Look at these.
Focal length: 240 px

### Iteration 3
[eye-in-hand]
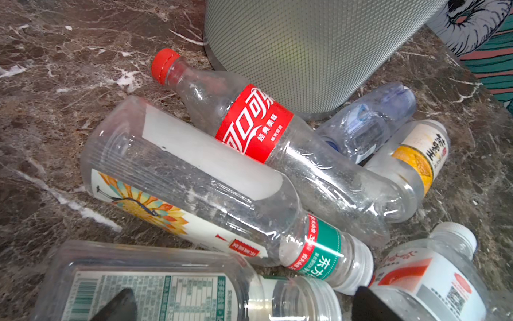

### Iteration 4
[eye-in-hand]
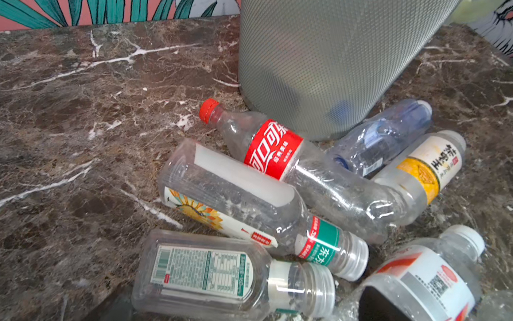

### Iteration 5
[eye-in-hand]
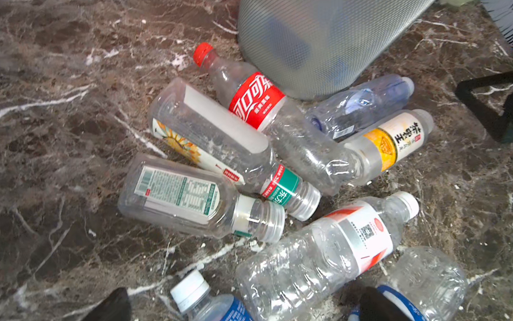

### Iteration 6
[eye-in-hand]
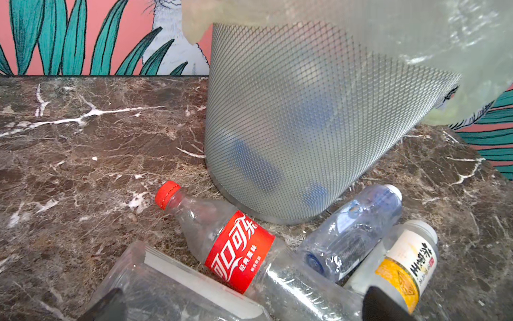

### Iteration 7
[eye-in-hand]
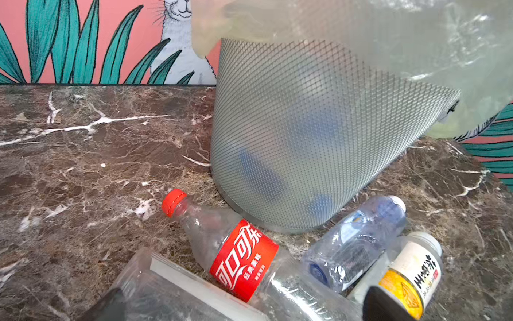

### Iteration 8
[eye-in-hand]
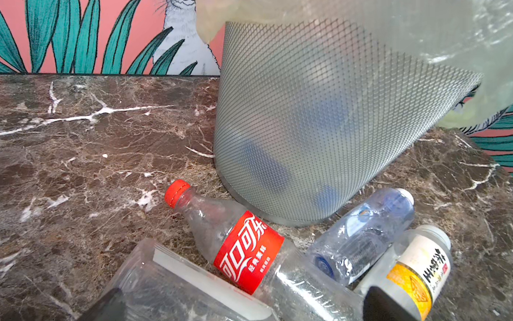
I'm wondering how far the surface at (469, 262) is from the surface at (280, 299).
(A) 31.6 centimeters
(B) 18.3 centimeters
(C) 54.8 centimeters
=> A
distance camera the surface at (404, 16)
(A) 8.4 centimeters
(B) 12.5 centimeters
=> B
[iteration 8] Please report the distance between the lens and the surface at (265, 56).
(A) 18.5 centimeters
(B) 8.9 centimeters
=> A
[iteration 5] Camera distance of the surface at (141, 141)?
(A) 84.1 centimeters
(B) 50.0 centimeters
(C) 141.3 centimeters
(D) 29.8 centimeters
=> D
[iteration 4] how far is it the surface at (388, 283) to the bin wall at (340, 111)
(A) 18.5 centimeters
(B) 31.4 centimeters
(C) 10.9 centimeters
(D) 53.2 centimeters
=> A
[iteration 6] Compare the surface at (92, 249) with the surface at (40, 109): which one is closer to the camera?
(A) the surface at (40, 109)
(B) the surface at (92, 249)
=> B
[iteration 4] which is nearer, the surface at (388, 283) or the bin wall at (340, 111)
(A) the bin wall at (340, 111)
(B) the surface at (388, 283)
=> B
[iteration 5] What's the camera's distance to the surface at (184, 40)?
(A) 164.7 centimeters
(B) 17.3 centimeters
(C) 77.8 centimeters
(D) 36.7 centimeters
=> D
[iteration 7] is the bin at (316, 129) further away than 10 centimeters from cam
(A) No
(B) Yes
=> B
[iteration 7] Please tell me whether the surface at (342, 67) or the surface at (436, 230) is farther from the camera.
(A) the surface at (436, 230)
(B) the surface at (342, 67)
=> A
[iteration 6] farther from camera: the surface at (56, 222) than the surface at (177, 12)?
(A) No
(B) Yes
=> A
